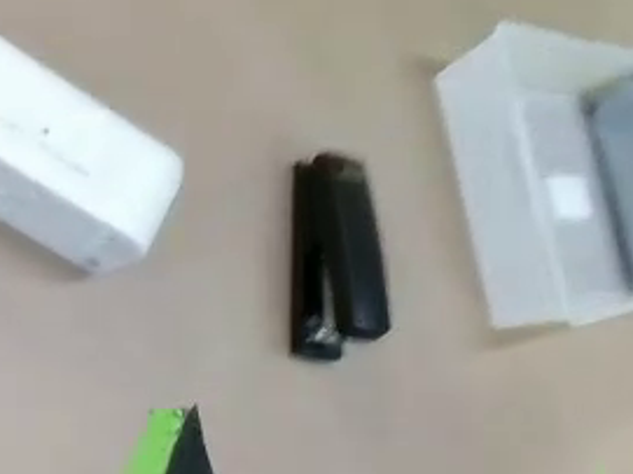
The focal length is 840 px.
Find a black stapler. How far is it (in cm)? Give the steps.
Pixel: (337, 253)
Endpoints: (341, 155), (341, 358)
Apparent size = 358 - 155 = 203 px
Real size ~ 11.9 cm
Depth = focal length * real size / apparent size = 840 * 11.9 / 203 = 49.2 cm
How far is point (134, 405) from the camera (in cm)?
40.3
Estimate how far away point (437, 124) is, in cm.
61.7
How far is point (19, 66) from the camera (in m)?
0.33
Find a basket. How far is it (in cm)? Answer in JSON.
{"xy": [470, 159], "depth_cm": 60.0}
